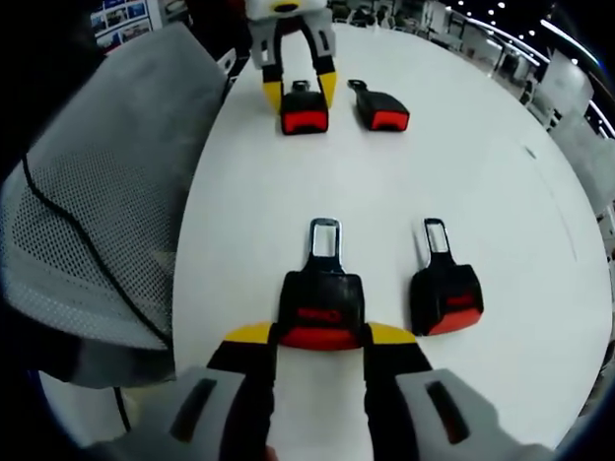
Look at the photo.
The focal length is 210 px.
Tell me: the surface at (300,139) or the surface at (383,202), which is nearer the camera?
Of the surface at (300,139) and the surface at (383,202), the lower depth value goes to the surface at (383,202).
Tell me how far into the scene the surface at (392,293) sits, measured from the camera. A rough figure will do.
The surface at (392,293) appears at a camera distance of 5 inches.
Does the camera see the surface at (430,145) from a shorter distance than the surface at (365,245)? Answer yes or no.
no
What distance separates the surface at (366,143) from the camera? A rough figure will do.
From where the picture was taken, the surface at (366,143) is about 8 inches away.
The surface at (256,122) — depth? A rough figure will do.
The z-distance from the camera to the surface at (256,122) is 9 inches.
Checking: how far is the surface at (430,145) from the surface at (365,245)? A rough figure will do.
The distance separating the surface at (430,145) and the surface at (365,245) is roughly 6 inches.
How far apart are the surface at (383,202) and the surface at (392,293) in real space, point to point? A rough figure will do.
The straight-line distance between the surface at (383,202) and the surface at (392,293) is 3 inches.
